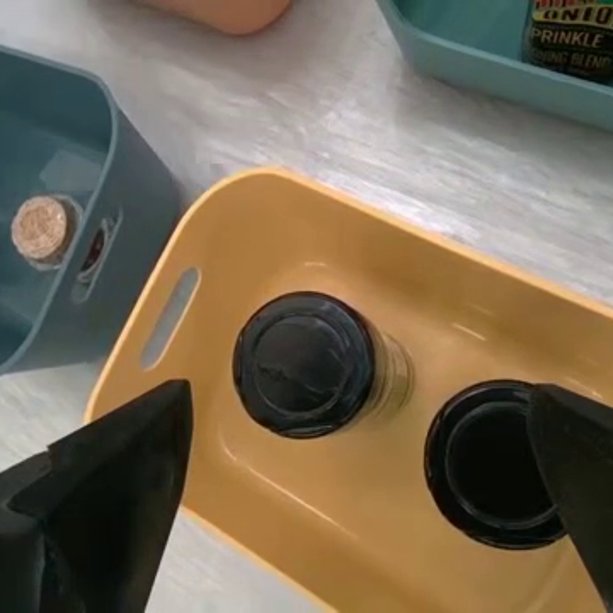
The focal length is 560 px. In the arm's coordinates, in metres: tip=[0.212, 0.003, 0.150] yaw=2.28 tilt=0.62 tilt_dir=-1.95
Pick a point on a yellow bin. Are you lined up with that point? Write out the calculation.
Yellow bin: pixel (322, 504)
Spot straight below the gripper: (436, 406)
Offset right in the image: about -0.053 m
Offset up in the image: about -0.044 m
Image right, in the arm's axes = (cos(yaw), sin(yaw)) = (cos(2.28), sin(2.28)) = (-0.651, 0.759)
Image up, in the arm's axes = (-sin(yaw), cos(yaw)) = (-0.759, -0.651)
Move = offset right * image right + offset up * image up = -0.053 * (-0.651, 0.759) + (-0.044) * (-0.759, -0.651) = (0.068, -0.012) m
New position = tip + move = (0.212, 0.003) + (0.068, -0.012) = (0.280, -0.009) m
Distance to move = sqrt(0.068^2 + (-0.012)^2) = 0.069 m
Lined up (within 0.02 m)? 0.069 >= 0.02, so no
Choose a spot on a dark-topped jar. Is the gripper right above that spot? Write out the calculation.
Dark-topped jar: pixel (322, 368)
Spot straight below the gripper: (436, 406)
Offset right in the image: about -0.022 m
Offset up in the image: about 0.010 m
Image right, in the arm's axes = (cos(yaw), sin(yaw)) = (cos(2.28), sin(2.28)) = (-0.651, 0.759)
Image up, in the arm's axes = (-sin(yaw), cos(yaw)) = (-0.759, -0.651)
Move = offset right * image right + offset up * image up = -0.022 * (-0.651, 0.759) + 0.010 * (-0.759, -0.651) = (0.007, -0.023) m
New position = tip + move = (0.212, 0.003) + (0.007, -0.023) = (0.219, -0.020) m
Distance to move = sqrt(0.007^2 + (-0.023)^2) = 0.024 m
Lined up (within 0.02 m)? 0.024 >= 0.02, so no
